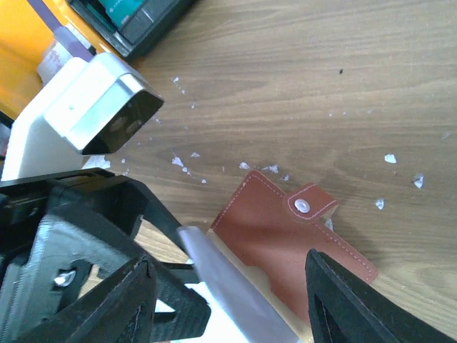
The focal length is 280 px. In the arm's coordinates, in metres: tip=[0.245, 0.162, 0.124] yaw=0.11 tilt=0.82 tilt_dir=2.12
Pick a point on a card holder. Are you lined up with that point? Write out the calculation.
Card holder: pixel (268, 226)
Going straight down, the gripper lands at: (295, 258)
Gap right in the image ≈ -0.017 m
Gap up in the image ≈ 0.021 m
Image right, in the arm's axes = (cos(yaw), sin(yaw)) = (cos(0.11), sin(0.11)) = (0.994, 0.110)
Image up, in the arm's axes = (-sin(yaw), cos(yaw)) = (-0.110, 0.994)
Move = gap right × image right + gap up × image up = -0.017 × (0.994, 0.110) + 0.021 × (-0.110, 0.994) = (-0.019, 0.019) m
Goal = tip + move = (0.245, 0.162) + (-0.019, 0.019) = (0.226, 0.181) m
Length of the move = √((-0.019)² + 0.019²) = 0.027 m
Lined up (within 0.02 m)? 0.027 ≥ 0.02, so no
